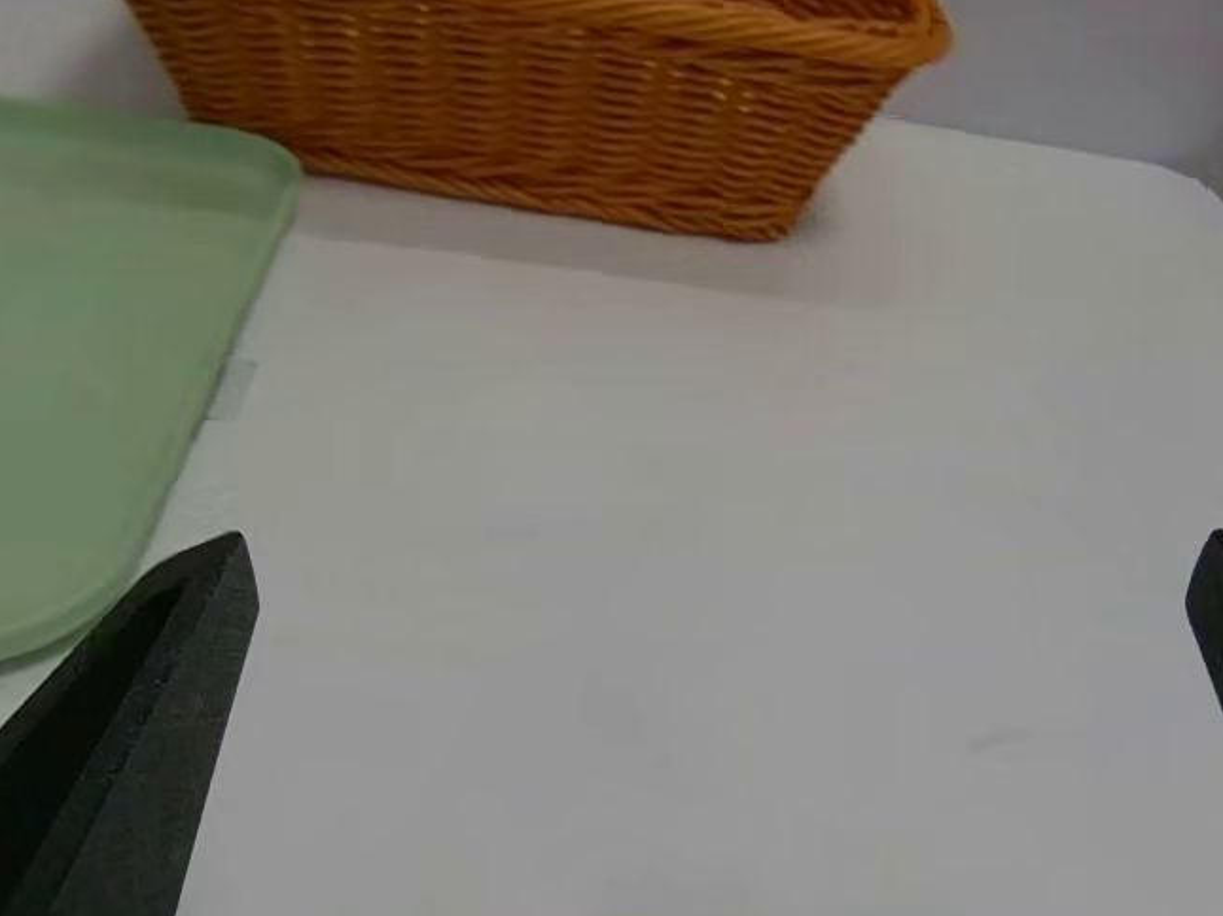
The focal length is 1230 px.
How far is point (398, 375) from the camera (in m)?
0.360
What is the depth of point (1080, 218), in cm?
52.8
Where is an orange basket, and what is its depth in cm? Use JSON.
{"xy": [640, 80], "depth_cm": 40.2}
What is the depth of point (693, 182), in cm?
43.8
